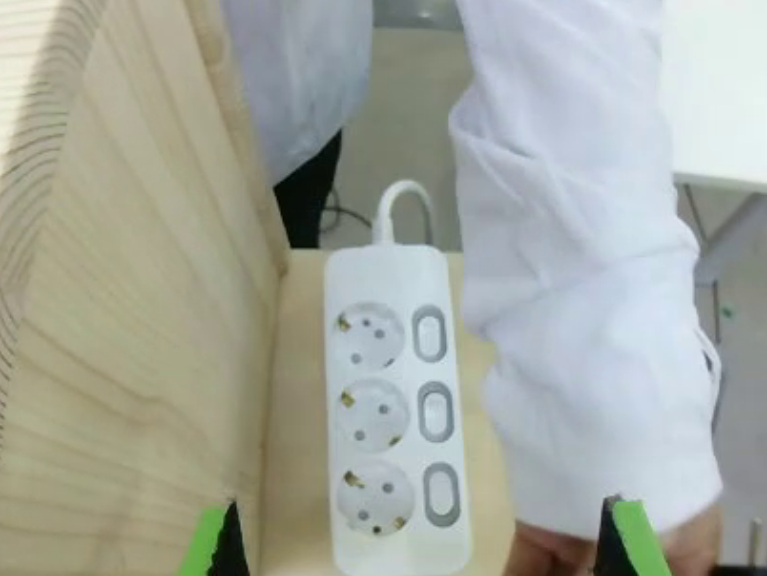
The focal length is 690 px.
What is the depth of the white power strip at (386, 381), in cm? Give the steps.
Real span ≈ 6.9 cm
Edges: (325, 385), (459, 377)
Span in pixels = √((459 - 325)² + (385 - 377)²) = 134 px
Distance = focal length × real span / span in pixels = 690 × 6.9 / 134 = 35.5 cm
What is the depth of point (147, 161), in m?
0.177
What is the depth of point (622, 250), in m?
0.243
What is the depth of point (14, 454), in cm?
11.2
